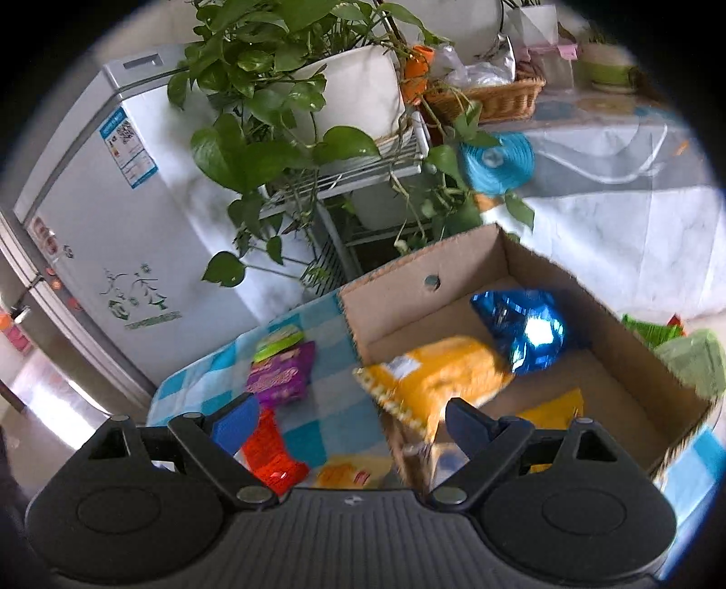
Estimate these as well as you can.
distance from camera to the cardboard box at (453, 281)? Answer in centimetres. 35.5 centimetres.
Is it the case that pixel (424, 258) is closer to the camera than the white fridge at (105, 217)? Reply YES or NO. YES.
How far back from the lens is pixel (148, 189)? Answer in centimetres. 37.4 centimetres.
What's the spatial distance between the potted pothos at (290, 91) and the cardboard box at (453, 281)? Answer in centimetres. 26.5 centimetres.
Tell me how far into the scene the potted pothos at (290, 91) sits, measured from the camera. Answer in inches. 11.1 inches.
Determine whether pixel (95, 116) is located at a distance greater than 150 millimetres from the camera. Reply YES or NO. YES.
